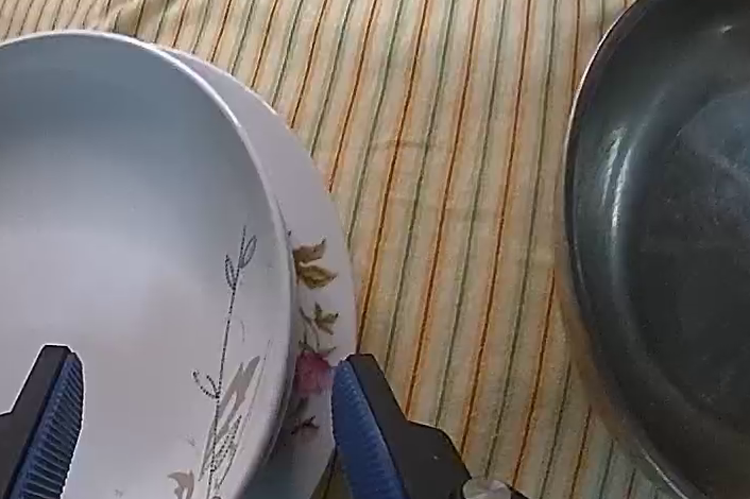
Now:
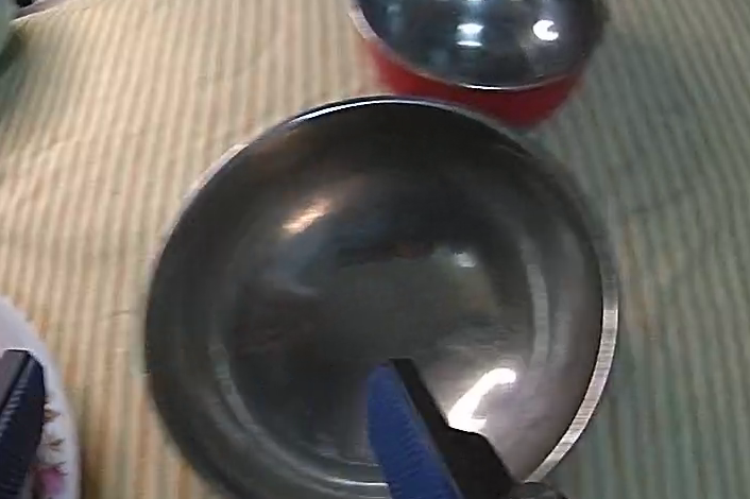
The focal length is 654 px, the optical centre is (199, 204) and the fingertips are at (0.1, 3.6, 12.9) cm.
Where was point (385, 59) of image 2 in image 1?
out of view
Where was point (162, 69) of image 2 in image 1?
out of view
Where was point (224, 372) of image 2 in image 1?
[612, 251]
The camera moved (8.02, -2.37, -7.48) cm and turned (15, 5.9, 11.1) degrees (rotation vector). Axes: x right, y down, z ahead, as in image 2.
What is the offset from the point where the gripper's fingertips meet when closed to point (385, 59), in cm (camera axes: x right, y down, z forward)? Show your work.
Same point in image 1: out of view, so can't triangulate
Depth ≈ 24.3 cm
Right of the camera ≈ 7.2 cm
Down from the camera ≈ -5.6 cm
Offset = (right, down, depth) − fingertips = (7.2, -5.6, 24.3) − (0.1, 3.6, 12.9) = (7.1, -9.2, 11.4) cm
Would the fingertips close on that exact spot? no
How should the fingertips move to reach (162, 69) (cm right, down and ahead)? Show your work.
Same point in image 1: out of view, so can't triangulate
Depth ≈ 34.8 cm
Right of the camera = (x − centre x) × depth ÷ focal length = (162 − 199) × 34.8 ÷ 654 = -2.0 cm
Down from the camera = (y − centre y) × depth ÷ focal length = (69 − 204) × 34.8 ÷ 654 = -7.2 cm
Offset = (right, down, depth) − fingertips = (-2.0, -7.2, 34.8) − (0.1, 3.6, 12.9) = (-2.1, -10.8, 21.9) cm
Would the fingertips close on that exact spot? no
